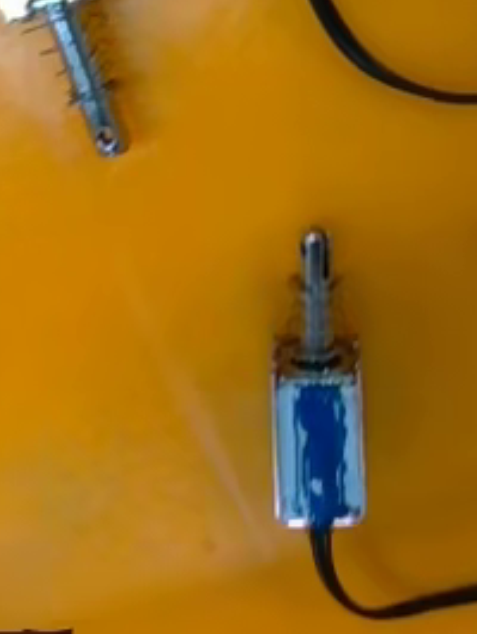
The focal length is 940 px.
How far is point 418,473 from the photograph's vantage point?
177 mm

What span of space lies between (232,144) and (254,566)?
0.084m

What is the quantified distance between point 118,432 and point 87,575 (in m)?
0.033

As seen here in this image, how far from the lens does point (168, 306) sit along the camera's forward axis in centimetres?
16.3

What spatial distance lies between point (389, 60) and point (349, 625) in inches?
4.46

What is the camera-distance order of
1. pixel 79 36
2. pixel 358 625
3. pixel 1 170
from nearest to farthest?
pixel 79 36, pixel 1 170, pixel 358 625

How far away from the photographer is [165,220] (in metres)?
0.156

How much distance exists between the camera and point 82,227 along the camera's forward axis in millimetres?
156

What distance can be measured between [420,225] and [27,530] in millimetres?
93

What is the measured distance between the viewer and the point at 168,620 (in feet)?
0.633

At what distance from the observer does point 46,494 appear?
180 mm

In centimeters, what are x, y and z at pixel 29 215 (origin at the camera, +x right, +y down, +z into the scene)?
(-3.4, -1.7, 15.6)

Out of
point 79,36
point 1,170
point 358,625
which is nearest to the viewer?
point 79,36

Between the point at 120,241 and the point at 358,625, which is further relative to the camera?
the point at 358,625

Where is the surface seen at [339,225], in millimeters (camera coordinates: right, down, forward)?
(17, -15, 155)

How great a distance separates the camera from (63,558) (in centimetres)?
18.6

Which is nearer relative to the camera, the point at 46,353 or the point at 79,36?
the point at 79,36

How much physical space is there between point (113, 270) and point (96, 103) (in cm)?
3.3

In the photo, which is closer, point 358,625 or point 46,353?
point 46,353

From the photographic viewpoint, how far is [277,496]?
0.164 metres

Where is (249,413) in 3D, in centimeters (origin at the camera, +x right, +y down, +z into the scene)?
(0.2, 1.7, 17.2)

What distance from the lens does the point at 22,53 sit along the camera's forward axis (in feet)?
0.473
